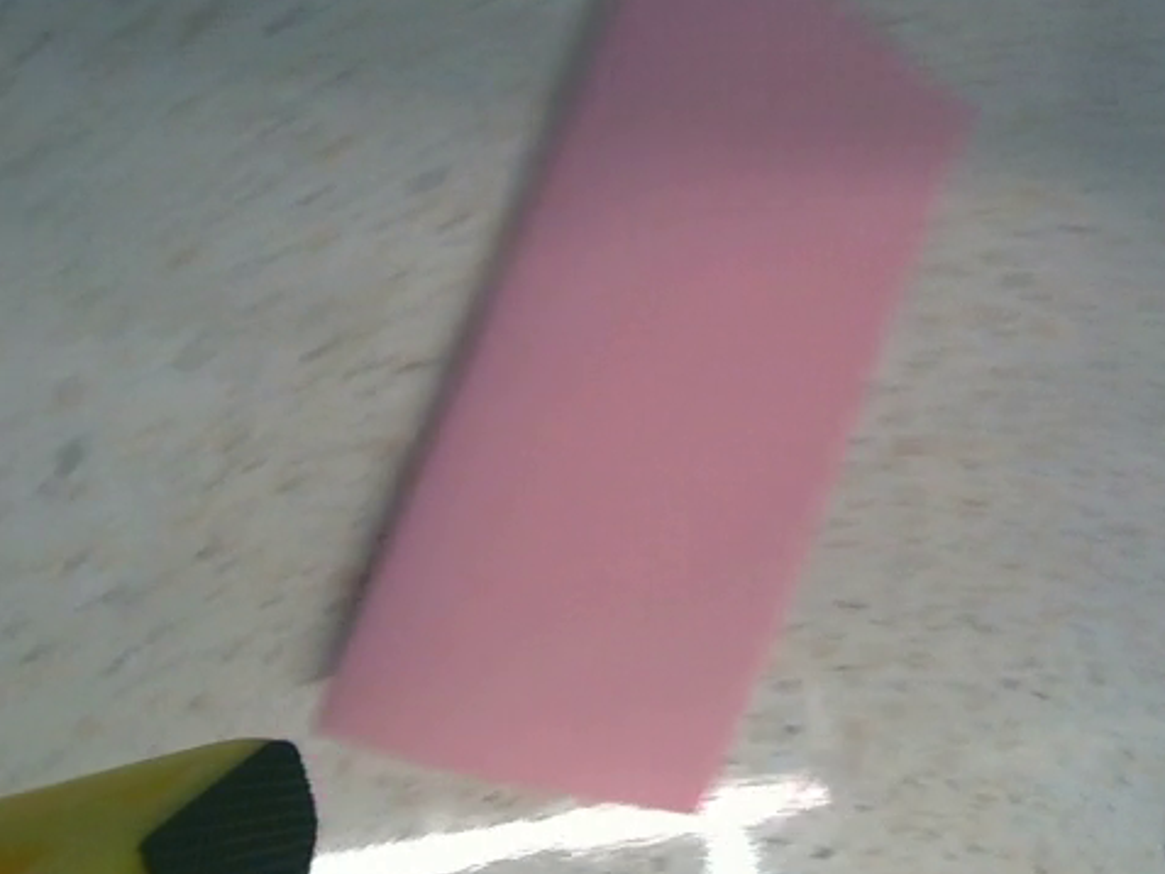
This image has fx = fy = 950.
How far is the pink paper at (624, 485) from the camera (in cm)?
22.4
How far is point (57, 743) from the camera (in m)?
0.179
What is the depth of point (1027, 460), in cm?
26.6
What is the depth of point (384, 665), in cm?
20.2
